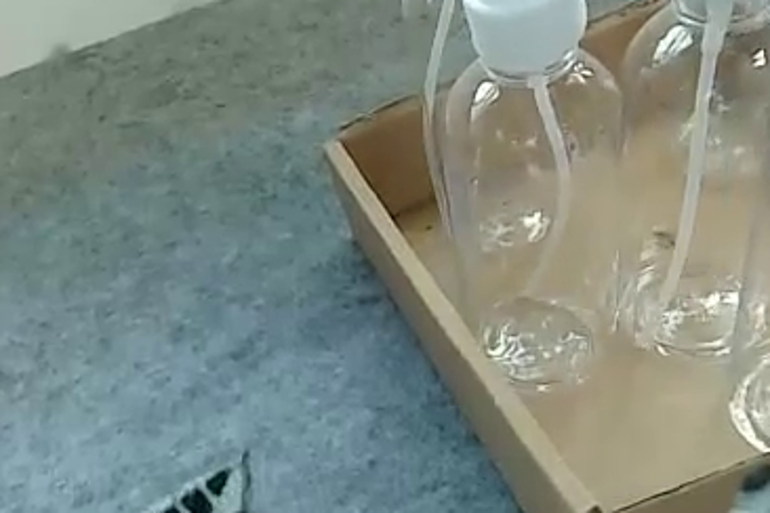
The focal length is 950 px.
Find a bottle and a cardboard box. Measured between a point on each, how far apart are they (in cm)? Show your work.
Bottle: at (535, 110), depth: about 19.4 cm
Cardboard box: at (623, 467), depth: about 24.2 cm
Difference in the image plane: about 8.7 cm
Depth difference = 24.2 - 19.4 = 4.8 cm
Distance = sqrt(difference in the image plane^2 + depth difference^2) = sqrt(8.7^2 + 4.8^2) = 9.9 cm
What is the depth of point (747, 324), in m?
0.25
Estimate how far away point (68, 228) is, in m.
0.36
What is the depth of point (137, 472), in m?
0.28
